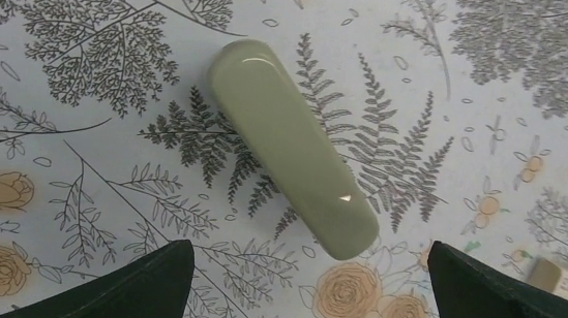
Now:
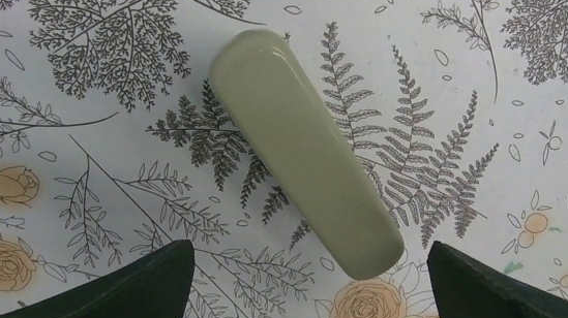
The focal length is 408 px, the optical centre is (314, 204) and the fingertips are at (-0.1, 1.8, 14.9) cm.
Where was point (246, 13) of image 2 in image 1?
[229, 26]
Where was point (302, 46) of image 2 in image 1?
[280, 55]
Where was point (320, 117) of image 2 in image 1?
[305, 117]
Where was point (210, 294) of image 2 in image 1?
[202, 287]
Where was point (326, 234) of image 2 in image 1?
[315, 224]
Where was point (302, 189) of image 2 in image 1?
[294, 183]
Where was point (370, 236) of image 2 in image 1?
[353, 225]
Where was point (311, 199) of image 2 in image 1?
[302, 192]
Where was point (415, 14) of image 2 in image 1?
[376, 26]
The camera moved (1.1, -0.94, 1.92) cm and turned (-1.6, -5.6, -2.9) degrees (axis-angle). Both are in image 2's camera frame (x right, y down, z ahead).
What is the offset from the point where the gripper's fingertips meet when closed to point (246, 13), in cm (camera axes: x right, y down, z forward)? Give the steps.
In image 1: (229, 26)
Lens distortion: small
Without the rotation = (229, 26) rotated by (1.6, 5.6, 2.9) degrees = (278, 12)
Shift in x = 278 − 246 = 32 px
Pixels from centre = 278 − 314 = -36 px
Depth = (focal length × move right − pixels from centre × move ahead) / shift = (408 × 1.1 − (-36) × 1.92) / 32 = (448.8 − (-69.12)) / 32 = 517.92 / 32 = 16.2 cm
Right of the camera = (x − centre x) × depth / focal length = (246 − 314) × 16.2 / 408 = -2.7 cm
Down from the camera = (y − centre y) × depth / focal length = (13 − 204) × 16.2 / 408 = -7.6 cm
From the fingertips = (right, down, depth) − fingertips = (-2.7, -7.6, 16.2) − (-0.1, 1.8, 14.9) = (-2.6, -9.4, 1.3) cm
Between the fingers? no
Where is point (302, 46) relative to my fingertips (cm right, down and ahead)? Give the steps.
In image 1: (280, 55)
Lens distortion: small
Without the rotation = (280, 55) rotated by (1.6, 5.6, 2.9) degrees = (328, 42)
Shift in x = 328 − 302 = 26 px
Pixels from centre = 328 − 314 = 14 px
Depth = (focal length × move right − pixels from centre × move ahead) / shift = (408 × 1.1 − 14 × 1.92) / 26 = (448.8 − 26.88) / 26 = 421.92 / 26 = 16.2 cm
Right of the camera = (x − centre x) × depth / focal length = (302 − 314) × 16.2 / 408 = -0.5 cm
Down from the camera = (y − centre y) × depth / focal length = (46 − 204) × 16.2 / 408 = -6.3 cm
From the fingertips = (right, down, depth) − fingertips = (-0.5, -6.3, 16.2) − (-0.1, 1.8, 14.9) = (-0.4, -8.1, 1.3) cm
Between the fingers? no
